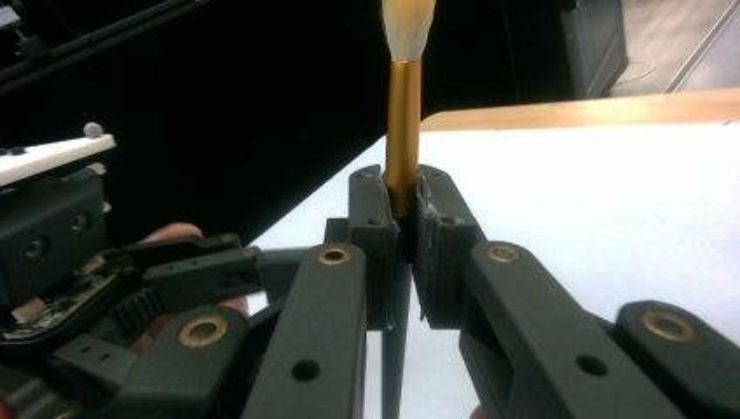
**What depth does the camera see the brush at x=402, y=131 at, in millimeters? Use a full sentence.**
The distance between the lens and the brush at x=402, y=131 is 102 mm.

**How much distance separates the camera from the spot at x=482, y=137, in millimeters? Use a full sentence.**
From the viewpoint of this photo, the spot at x=482, y=137 is 446 mm away.

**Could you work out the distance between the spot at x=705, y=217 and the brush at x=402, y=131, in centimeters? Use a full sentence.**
Measured in 3D, the distance from the spot at x=705, y=217 to the brush at x=402, y=131 is 23.8 cm.

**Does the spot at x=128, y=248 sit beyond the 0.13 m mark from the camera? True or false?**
true

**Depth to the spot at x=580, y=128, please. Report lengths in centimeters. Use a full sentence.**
Seen from the camera, the spot at x=580, y=128 lies at a depth of 37.4 cm.

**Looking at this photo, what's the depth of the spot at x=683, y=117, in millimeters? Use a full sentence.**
The camera is separated from the spot at x=683, y=117 by 346 mm.

